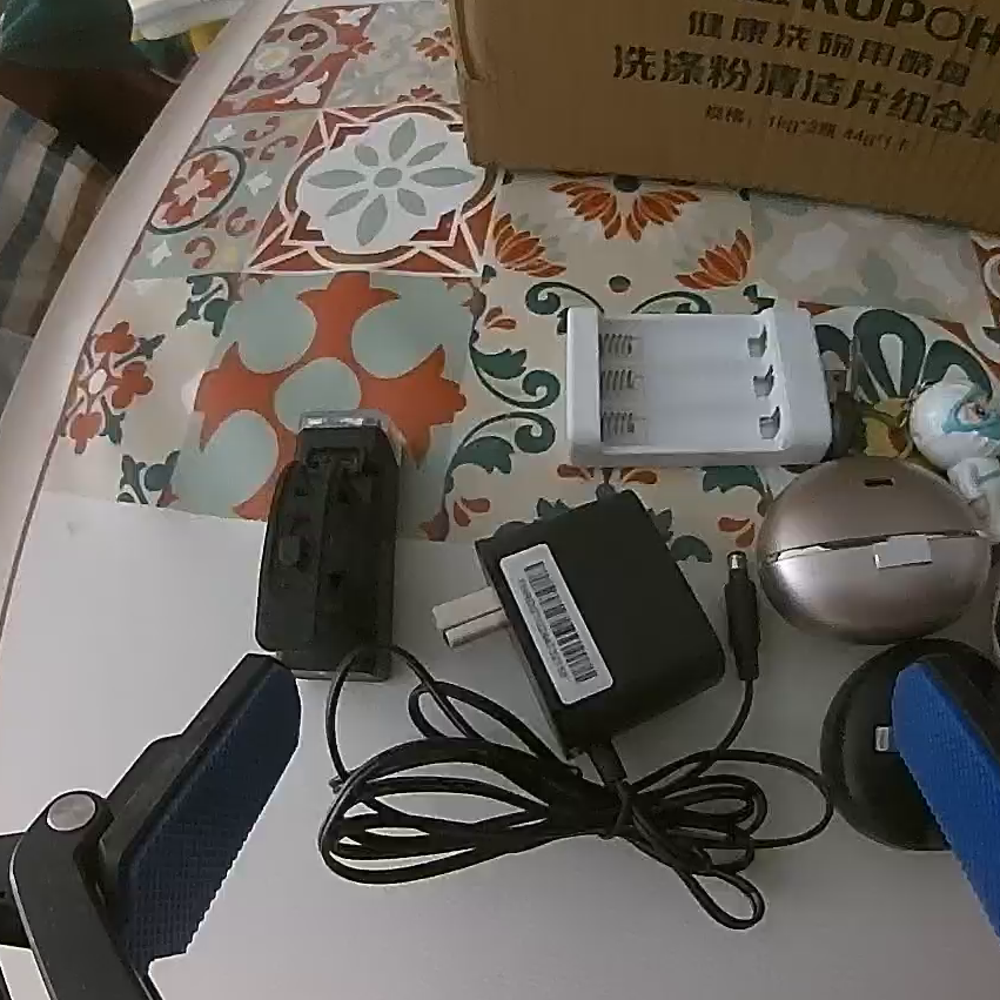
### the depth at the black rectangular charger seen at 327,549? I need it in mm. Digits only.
157

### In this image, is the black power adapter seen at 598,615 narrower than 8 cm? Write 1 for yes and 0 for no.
1

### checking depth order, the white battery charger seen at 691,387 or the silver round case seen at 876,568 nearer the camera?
silver round case

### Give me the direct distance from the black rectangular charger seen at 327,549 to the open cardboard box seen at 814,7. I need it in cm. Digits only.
19.9

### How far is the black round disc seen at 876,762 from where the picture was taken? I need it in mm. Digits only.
148

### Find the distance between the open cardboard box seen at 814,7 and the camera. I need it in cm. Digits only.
17.5

